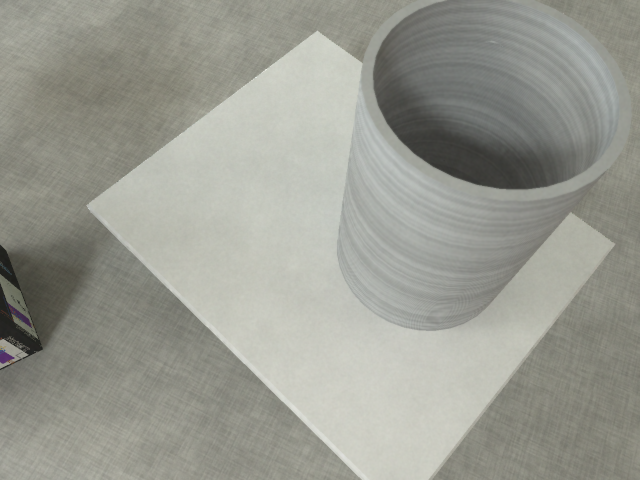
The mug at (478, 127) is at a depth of 20.6 centimetres.
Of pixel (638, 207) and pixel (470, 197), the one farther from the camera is pixel (638, 207).
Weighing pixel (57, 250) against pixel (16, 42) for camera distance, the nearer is pixel (57, 250).
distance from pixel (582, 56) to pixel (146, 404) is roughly 24.7 centimetres
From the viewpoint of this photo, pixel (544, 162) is 18.8 centimetres away.
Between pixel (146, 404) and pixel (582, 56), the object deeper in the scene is pixel (146, 404).
